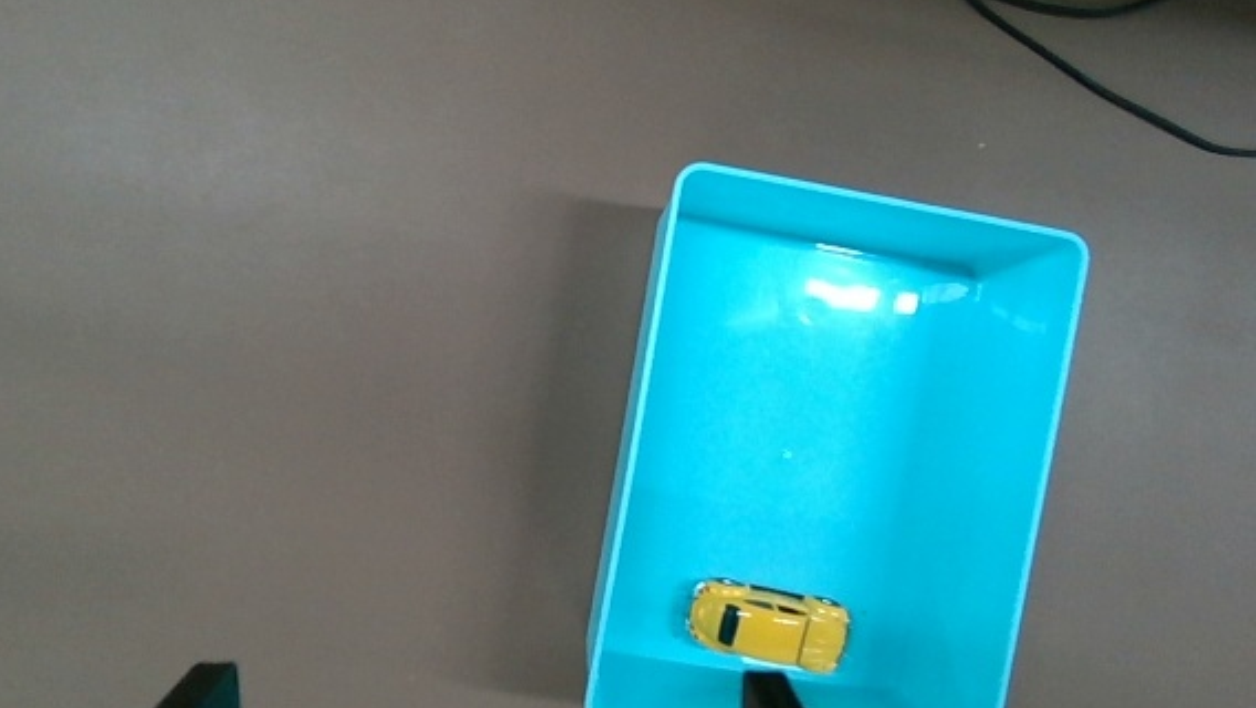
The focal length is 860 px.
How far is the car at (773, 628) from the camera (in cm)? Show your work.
Actual size ≈ 10.4 cm
Opposite edges: (691, 613), (845, 642)
Size in the image = √((845 - 691)² + (642 - 613)²) = 157 px
Depth = focal length × actual size / size in the image = 860 × 10.4 / 157 = 57.0 cm
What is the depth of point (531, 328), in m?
0.56
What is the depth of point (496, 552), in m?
0.57
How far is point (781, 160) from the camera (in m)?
0.57
